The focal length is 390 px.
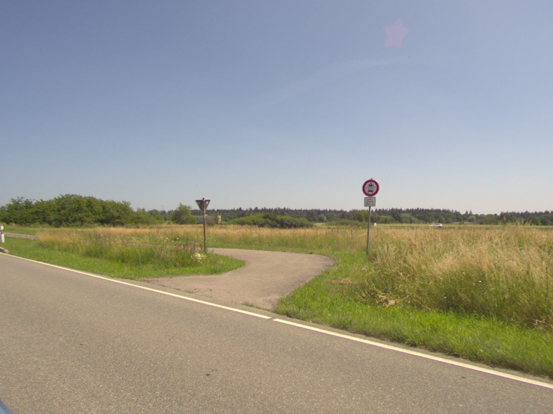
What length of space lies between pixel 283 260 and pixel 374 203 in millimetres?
4543

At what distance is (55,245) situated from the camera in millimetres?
19943

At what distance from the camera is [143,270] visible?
41.8 feet

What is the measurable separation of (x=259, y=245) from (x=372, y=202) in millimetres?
10001

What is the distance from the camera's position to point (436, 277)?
7393 millimetres

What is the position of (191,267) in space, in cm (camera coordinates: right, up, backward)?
(-284, -200, -1316)

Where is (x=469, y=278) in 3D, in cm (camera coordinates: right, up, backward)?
(339, -123, -661)

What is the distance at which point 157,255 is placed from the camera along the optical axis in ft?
44.2

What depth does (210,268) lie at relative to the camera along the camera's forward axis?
42.3ft

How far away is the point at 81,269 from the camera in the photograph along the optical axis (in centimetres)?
1250

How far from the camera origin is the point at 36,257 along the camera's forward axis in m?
16.5

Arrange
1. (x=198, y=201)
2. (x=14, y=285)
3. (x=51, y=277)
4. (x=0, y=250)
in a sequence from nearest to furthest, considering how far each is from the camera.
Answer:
1. (x=14, y=285)
2. (x=51, y=277)
3. (x=198, y=201)
4. (x=0, y=250)

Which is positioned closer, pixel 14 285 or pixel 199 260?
pixel 14 285

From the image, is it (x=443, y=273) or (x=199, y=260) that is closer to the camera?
(x=443, y=273)

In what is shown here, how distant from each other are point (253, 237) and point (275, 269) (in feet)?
42.7

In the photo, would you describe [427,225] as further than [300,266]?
Yes

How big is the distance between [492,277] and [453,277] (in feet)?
3.06

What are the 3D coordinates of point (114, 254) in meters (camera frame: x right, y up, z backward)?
(-6.14, -1.78, -14.98)

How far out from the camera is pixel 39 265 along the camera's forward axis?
46.3 ft

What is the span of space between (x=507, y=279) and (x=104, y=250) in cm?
1467

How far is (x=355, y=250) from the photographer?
17.9 meters

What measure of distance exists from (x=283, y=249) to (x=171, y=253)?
808cm

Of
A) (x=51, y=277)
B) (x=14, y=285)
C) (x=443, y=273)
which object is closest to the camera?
(x=443, y=273)
